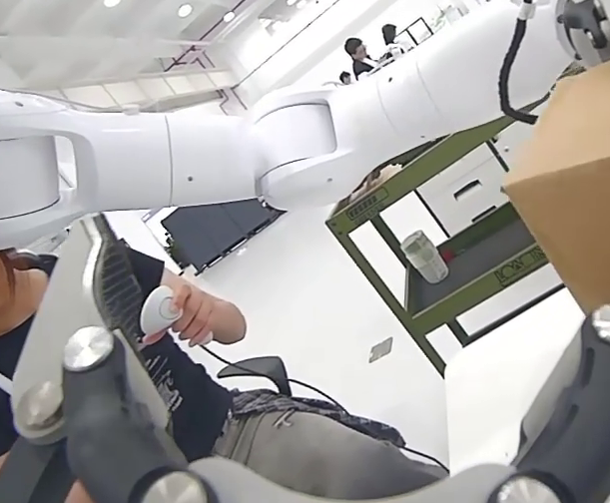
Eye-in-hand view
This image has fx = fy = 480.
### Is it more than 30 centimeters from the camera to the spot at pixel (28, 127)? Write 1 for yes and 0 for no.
1

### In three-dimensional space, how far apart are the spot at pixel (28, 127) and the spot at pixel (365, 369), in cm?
About 208.2 centimeters apart.

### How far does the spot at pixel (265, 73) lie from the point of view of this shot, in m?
About 5.948 meters from the camera.

